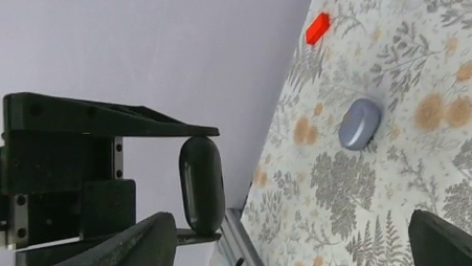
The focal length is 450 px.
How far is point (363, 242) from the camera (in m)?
0.516
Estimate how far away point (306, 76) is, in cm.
72.5
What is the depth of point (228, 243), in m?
0.906
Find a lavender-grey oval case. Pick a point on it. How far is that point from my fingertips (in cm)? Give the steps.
Where the fingertips would meet: pixel (292, 218), depth ≈ 14.9 cm
Lavender-grey oval case: pixel (360, 123), depth ≈ 52.1 cm
Ahead = object depth - fingertip depth = 52.1 - 14.9 = 37.2 cm
Right of the fingertips ≈ 7.6 cm
Down from the fingertips ≈ -6.3 cm
Distance = √(ahead² + right² + down²) = √(37.2² + 7.6² + (-6.3)²) = 38.5 cm
